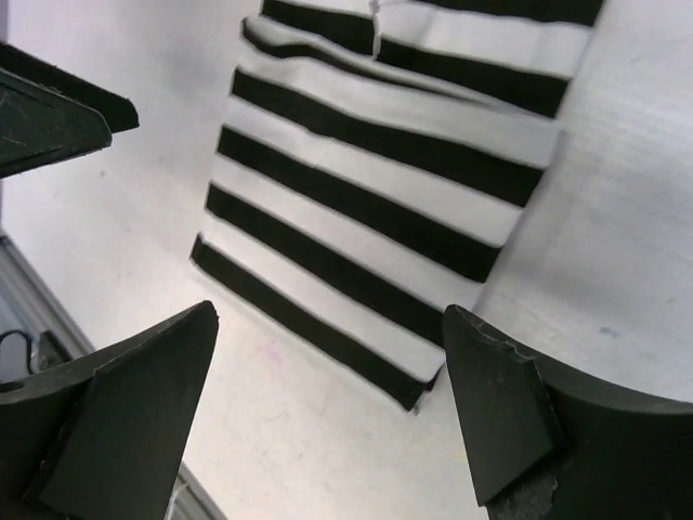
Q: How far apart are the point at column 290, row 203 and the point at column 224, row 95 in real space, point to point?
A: 100 mm.
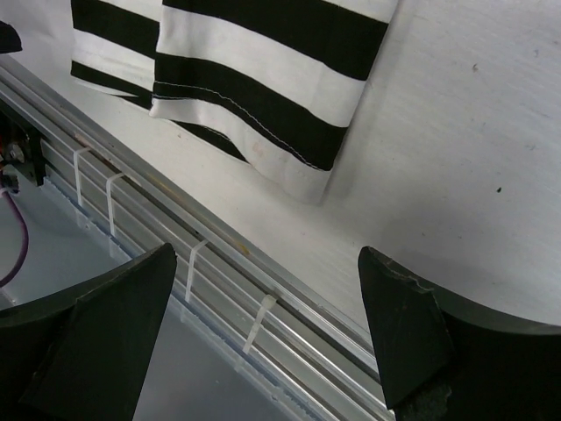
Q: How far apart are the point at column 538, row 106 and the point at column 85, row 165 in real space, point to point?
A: 323 mm.
